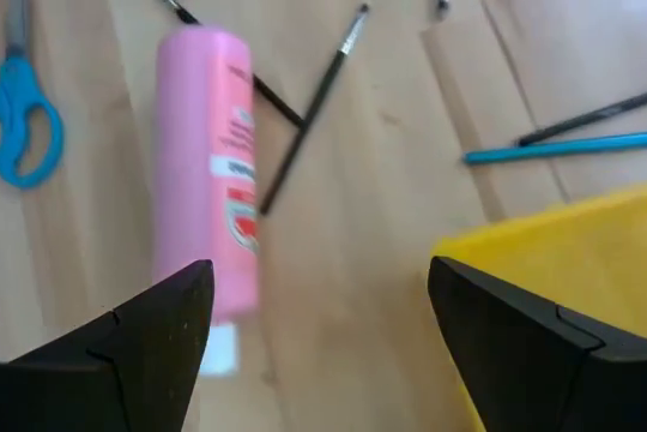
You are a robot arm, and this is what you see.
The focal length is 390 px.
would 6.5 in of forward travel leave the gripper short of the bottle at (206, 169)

no

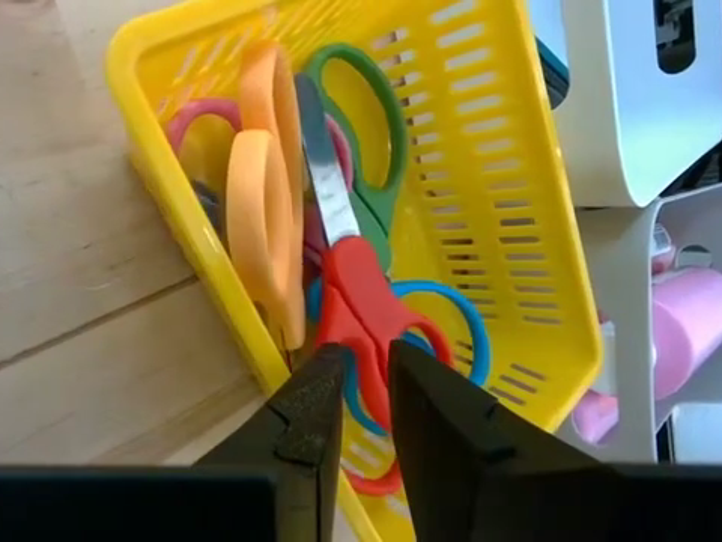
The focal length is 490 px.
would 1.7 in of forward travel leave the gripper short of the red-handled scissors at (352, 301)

no

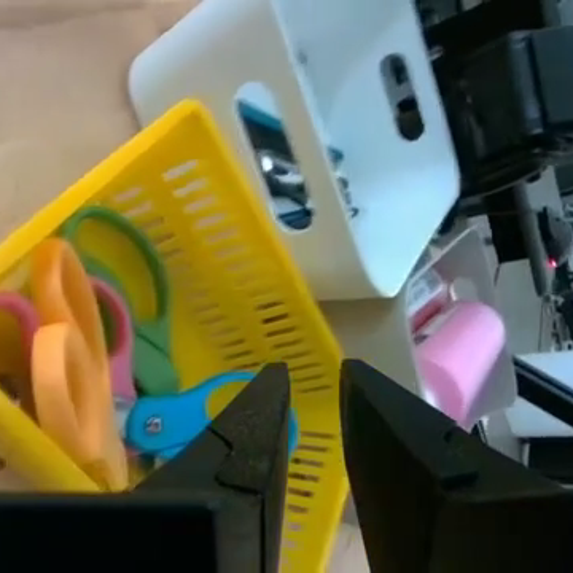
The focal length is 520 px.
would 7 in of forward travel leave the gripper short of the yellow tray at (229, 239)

no

